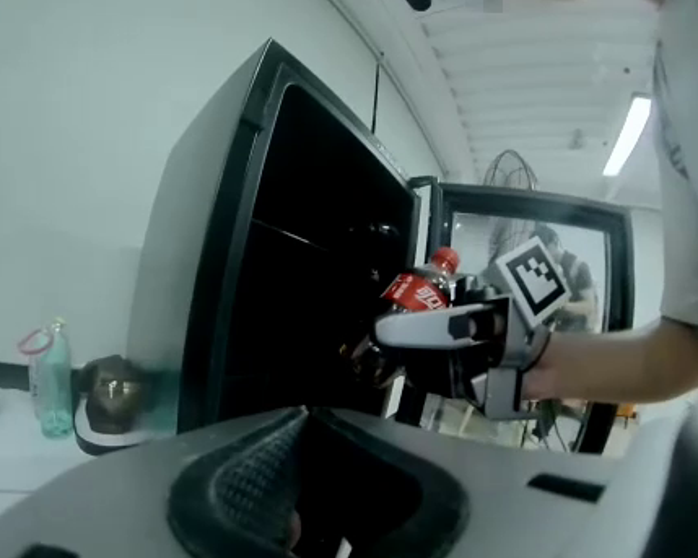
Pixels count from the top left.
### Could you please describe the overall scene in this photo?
A dark cabinet resembling a small fridge stands with its door open in a bright room with pale walls. In front of it, a person's arm extends from the right with a handheld gripping device that holds a dark drink bottle with a red cap and label. A translucent green bottle and a shiny brownish rounded object sit on a white surface to the left.

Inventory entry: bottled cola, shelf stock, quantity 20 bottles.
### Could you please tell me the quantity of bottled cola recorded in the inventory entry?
The recorded quantity is 20 bottles.

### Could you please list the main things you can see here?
Open dark cabinet, red-capped drink bottle, gripping device, black-and-white square marker, arm, green bottle, brownish rounded object, ceiling light.

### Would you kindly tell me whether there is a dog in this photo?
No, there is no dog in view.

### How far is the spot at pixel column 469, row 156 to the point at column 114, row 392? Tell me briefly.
380 cm or so.

